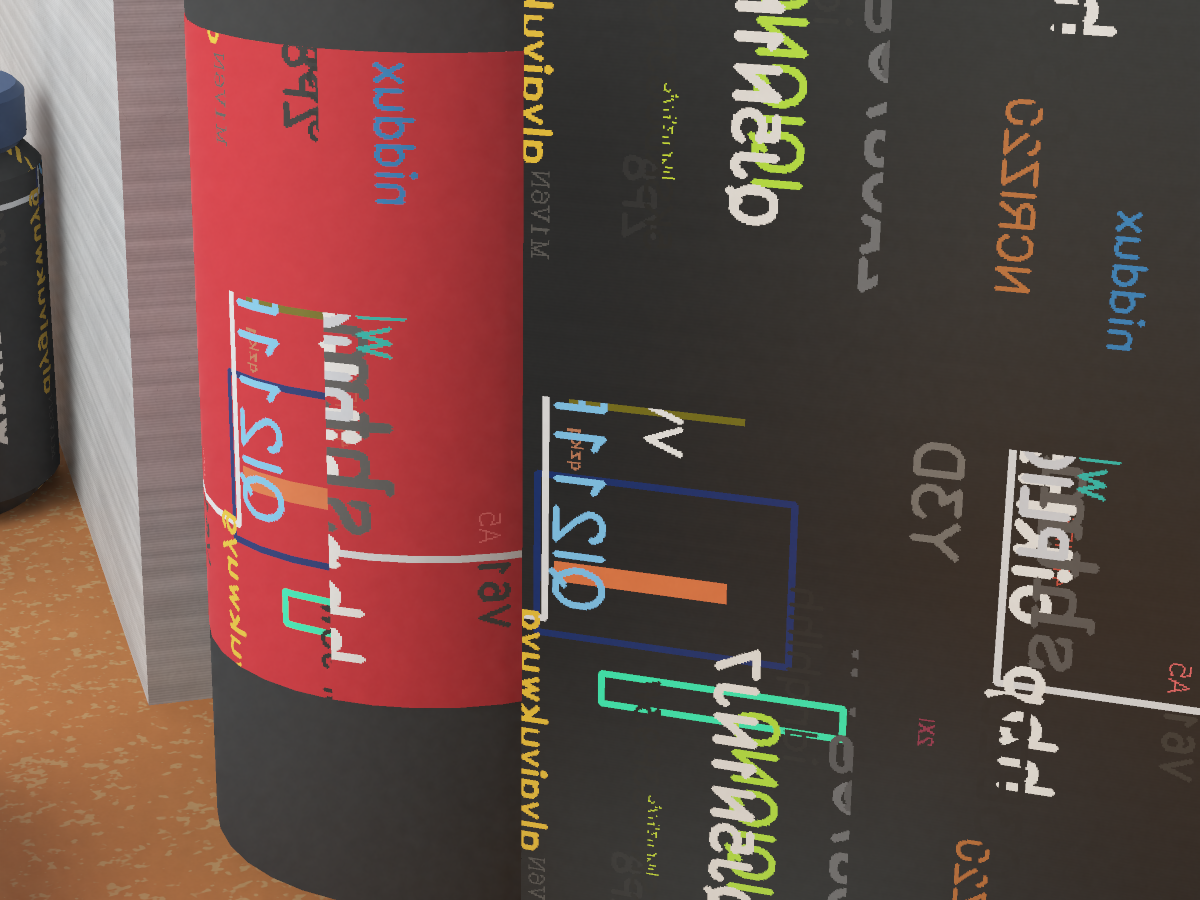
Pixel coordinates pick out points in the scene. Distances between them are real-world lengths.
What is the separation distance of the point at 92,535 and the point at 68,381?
0.050 m

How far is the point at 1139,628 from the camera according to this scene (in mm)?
281

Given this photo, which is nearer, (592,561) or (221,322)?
(592,561)

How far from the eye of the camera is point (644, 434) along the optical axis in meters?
0.294

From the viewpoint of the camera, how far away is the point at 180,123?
486 millimetres

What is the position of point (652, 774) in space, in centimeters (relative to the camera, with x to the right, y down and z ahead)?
(0.7, 4.1, 30.8)

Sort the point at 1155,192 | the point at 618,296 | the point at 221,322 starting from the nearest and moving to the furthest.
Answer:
1. the point at 1155,192
2. the point at 618,296
3. the point at 221,322

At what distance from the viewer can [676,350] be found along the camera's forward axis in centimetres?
28.9

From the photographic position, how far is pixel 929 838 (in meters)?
0.298

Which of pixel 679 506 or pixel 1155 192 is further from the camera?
pixel 679 506

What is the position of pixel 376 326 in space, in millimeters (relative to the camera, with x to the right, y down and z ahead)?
(-37, -21, 407)

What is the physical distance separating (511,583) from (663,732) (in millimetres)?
122

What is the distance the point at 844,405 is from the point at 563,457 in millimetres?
36

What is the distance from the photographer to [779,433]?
0.945 feet

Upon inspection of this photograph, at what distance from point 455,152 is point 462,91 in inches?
0.39

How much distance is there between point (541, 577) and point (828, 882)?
0.052m

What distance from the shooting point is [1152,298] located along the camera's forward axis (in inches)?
10.60

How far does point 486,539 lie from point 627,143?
14.8 centimetres

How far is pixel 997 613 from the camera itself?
28.6cm

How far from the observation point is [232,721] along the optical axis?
45.3cm

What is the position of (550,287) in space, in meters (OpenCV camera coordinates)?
(-0.006, -0.019, 0.292)

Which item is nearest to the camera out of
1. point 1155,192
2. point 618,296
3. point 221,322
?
point 1155,192
